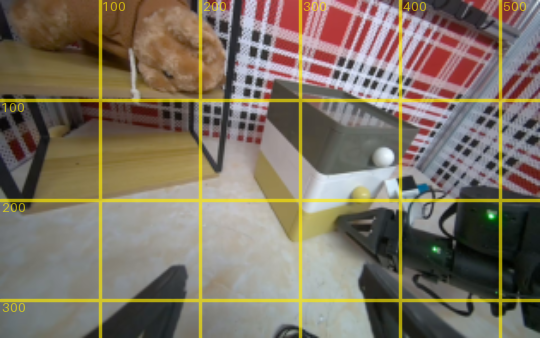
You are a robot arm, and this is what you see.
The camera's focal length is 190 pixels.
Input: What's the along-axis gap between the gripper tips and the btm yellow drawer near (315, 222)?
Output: The btm yellow drawer near (315, 222) is 7.6 in ahead.
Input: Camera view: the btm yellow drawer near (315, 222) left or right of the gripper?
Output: I'm going with right.
